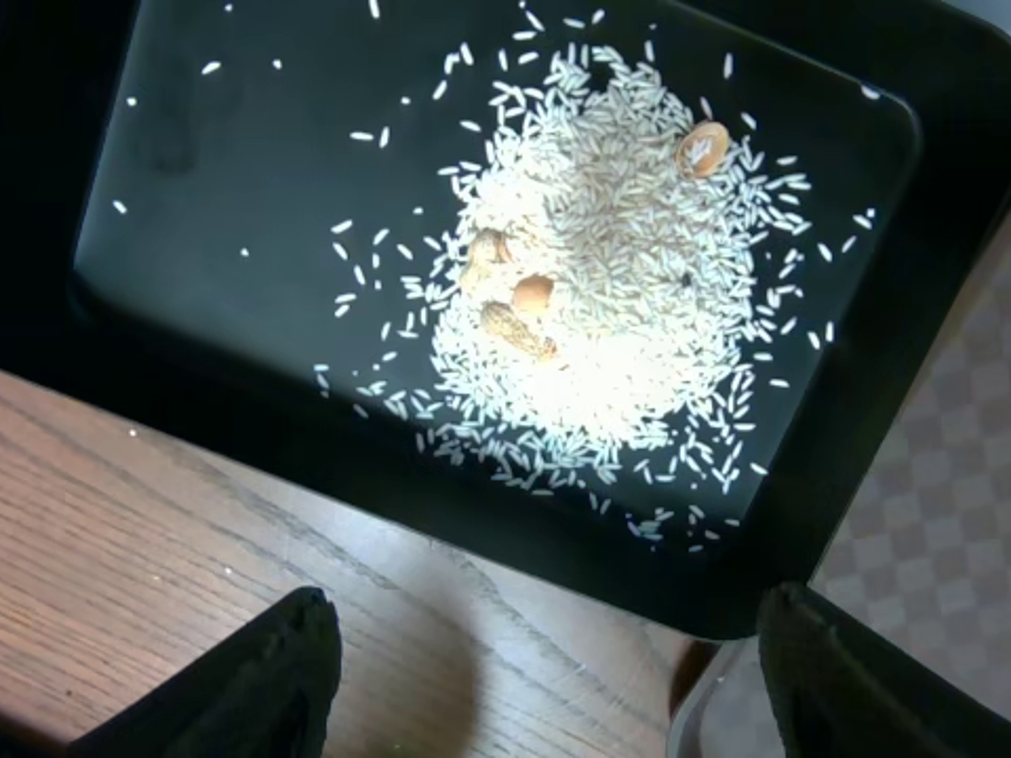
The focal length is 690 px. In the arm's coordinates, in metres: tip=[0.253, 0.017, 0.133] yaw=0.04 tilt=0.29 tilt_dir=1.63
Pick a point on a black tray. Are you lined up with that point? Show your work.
Black tray: at (112, 304)
Where the gripper would land: (541, 413)
Error right in the image ≈ -0.147 m
Error up in the image ≈ 0.035 m
Image right, in the arm's axes = (cos(yaw), sin(yaw)) = (cos(0.04), sin(0.04)) = (0.999, 0.040)
Image up, in the arm's axes = (-sin(yaw), cos(yaw)) = (-0.040, 0.999)
Move = error right × image right + error up × image up = -0.147 × (0.999, 0.040) + 0.035 × (-0.040, 0.999) = (-0.148, 0.029) m
New position = tip + move = (0.253, 0.017) + (-0.148, 0.029) = (0.105, 0.046) m
Length of the move = √((-0.148)² + 0.029²) = 0.151 m
Lined up (within 0.02 m)? 0.151 ≥ 0.02, so no
